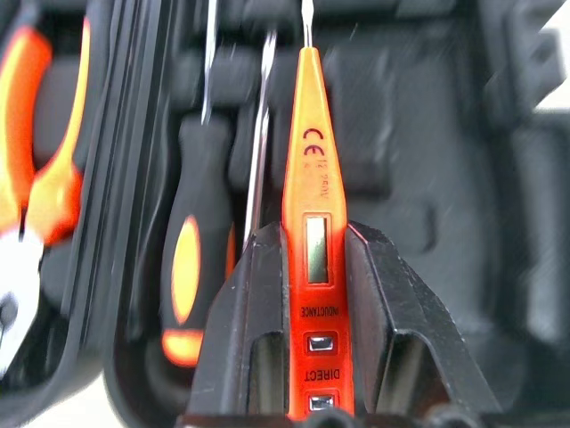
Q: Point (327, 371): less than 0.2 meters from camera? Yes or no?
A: yes
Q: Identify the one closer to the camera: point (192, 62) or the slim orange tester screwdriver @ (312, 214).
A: the slim orange tester screwdriver @ (312, 214)
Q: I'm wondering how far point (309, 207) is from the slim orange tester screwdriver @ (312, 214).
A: about 0.002 meters
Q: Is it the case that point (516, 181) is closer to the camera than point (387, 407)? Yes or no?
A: no
